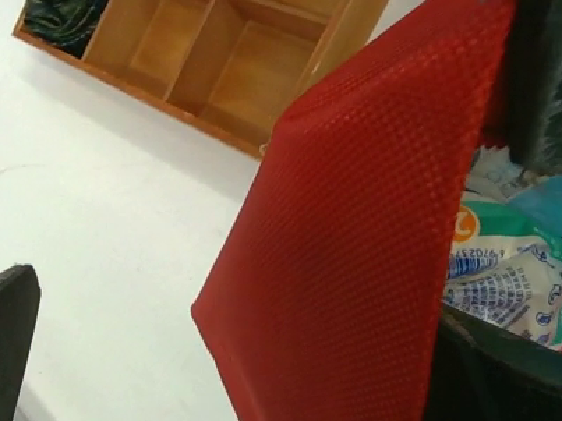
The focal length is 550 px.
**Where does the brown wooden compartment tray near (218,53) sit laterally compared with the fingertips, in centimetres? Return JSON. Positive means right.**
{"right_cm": 1.6}

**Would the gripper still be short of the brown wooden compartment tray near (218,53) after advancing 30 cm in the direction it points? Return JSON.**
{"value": false}

